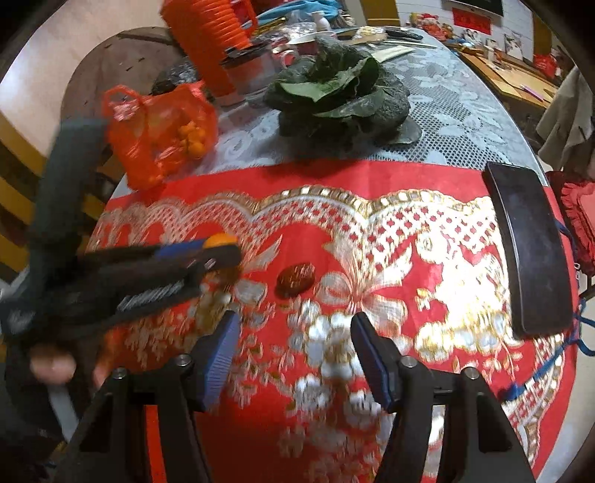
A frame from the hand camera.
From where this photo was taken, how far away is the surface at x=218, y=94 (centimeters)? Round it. 36 cm
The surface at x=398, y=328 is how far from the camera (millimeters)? 137 mm
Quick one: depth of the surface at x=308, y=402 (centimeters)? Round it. 13 cm
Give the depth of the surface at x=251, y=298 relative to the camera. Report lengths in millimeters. 183 mm
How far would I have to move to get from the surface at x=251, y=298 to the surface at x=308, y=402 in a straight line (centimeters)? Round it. 9 cm
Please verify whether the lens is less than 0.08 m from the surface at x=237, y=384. No
